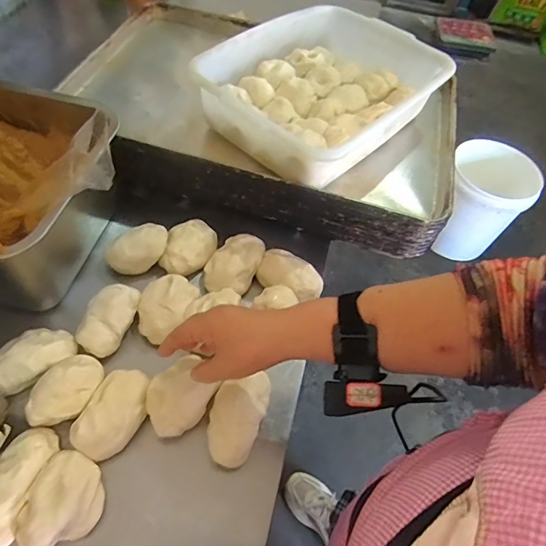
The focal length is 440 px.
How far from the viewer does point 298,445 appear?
1.209 m

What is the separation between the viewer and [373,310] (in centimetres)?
36.7

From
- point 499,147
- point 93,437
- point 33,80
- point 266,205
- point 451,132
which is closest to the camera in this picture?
point 93,437

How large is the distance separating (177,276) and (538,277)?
39.1cm

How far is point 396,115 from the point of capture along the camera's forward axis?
0.614 m

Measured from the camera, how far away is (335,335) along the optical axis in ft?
1.227

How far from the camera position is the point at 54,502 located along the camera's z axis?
0.398 m

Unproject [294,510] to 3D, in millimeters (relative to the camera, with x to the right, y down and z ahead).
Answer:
(54, 610, 1155)

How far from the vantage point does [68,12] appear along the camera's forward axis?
1.088 m

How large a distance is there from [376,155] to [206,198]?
26.6cm

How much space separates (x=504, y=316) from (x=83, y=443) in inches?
15.72

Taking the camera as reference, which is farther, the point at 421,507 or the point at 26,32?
the point at 26,32

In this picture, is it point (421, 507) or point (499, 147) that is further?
point (499, 147)

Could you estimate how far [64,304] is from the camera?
21.77 inches

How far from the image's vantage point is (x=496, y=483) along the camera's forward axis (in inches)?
9.38

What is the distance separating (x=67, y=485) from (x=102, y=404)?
0.076 meters

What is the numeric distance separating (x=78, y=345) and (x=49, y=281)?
0.087 m

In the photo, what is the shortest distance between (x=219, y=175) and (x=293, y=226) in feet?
0.435

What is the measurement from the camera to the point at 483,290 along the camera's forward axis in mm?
333

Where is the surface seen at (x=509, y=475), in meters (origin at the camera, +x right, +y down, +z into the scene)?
(0.121, 0.104, 0.234)

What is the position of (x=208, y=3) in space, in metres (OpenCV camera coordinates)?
(-0.178, -0.748, 1.170)

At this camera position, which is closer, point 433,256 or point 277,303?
point 277,303

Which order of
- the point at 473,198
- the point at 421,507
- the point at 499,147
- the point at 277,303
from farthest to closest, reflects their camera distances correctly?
the point at 499,147
the point at 473,198
the point at 277,303
the point at 421,507
